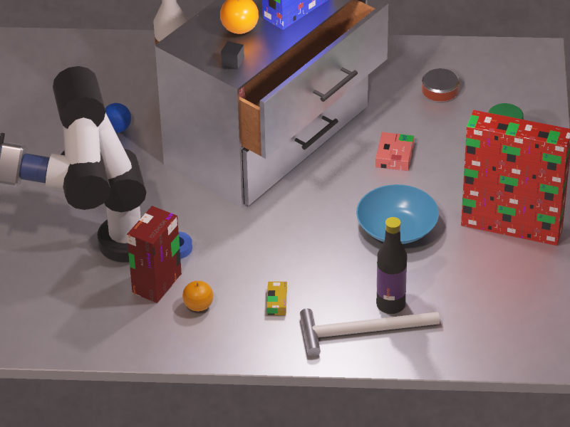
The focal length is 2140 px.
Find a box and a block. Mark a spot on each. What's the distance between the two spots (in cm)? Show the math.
Box: at (154, 254), depth ≈ 429.6 cm
Block: at (232, 55), depth ≈ 438.8 cm
Difference in the image plane ≈ 43.7 cm
Depth difference = 438.8 − 429.6 = 9.2 cm
Total distance = √(difference in the image plane² + depth difference²) = √(43.7² + 9.2²) = 44.7 cm
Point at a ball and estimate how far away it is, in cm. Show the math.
Position in the image: (118, 117)
Edges: (113, 103), (125, 128)
Size in pixels = √((125 − 113)² + (128 − 103)²) = 28 px
Actual size ≈ 6.2 cm
Distance from the camera = focal length × actual size / size in pixels = 2140 × 6.2 / 28 = 473.9 cm
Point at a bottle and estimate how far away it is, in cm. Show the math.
Position in the image: (391, 270)
Edges: (377, 265), (406, 265)
Size in pixels = 406 − 377 = 29 px
Actual size ≈ 5.8 cm
Distance from the camera = focal length × actual size / size in pixels = 2140 × 5.8 / 29 = 428.0 cm
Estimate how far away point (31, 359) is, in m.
4.282
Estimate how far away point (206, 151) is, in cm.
456.0
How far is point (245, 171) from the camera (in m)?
4.522
